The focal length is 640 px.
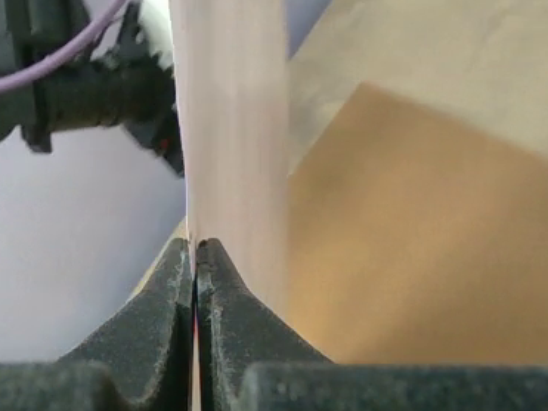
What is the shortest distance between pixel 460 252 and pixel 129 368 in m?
0.469

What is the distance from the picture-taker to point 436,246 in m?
0.531

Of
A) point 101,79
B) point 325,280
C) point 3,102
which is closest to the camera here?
point 3,102

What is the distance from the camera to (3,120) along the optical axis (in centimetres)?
43.4

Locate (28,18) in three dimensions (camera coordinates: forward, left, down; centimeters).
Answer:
(43.8, 17.5, -13.3)

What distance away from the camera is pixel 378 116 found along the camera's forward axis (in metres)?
0.629

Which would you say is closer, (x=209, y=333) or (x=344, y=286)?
(x=209, y=333)

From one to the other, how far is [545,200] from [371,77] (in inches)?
9.05

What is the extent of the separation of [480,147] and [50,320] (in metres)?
0.519

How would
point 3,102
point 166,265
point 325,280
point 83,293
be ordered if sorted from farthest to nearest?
point 83,293 → point 325,280 → point 3,102 → point 166,265

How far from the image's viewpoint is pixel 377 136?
2.034 feet

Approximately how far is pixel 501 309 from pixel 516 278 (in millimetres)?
25

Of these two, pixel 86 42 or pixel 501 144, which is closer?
pixel 86 42

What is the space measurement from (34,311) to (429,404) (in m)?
0.769

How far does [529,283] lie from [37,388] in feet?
1.584

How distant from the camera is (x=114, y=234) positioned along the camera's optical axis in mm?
753

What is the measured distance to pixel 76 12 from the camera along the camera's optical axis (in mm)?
458

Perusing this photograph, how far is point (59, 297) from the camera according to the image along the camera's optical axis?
0.746 meters

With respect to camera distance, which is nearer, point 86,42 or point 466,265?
point 86,42

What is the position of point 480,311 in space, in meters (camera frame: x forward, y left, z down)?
(0.486, -0.148, 0.076)

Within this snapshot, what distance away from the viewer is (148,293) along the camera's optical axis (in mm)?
105

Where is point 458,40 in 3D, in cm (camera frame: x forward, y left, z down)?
(60.9, -16.8, -15.2)

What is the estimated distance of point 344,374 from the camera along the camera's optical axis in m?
0.035
